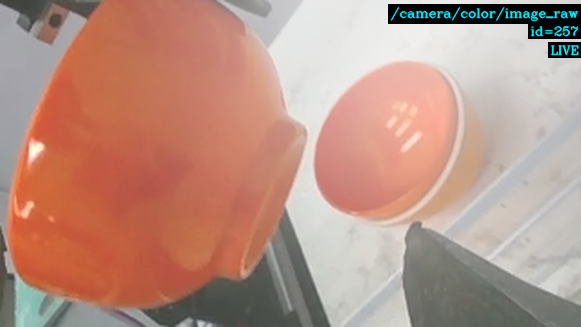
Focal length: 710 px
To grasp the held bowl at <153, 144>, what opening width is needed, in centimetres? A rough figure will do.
7 cm.
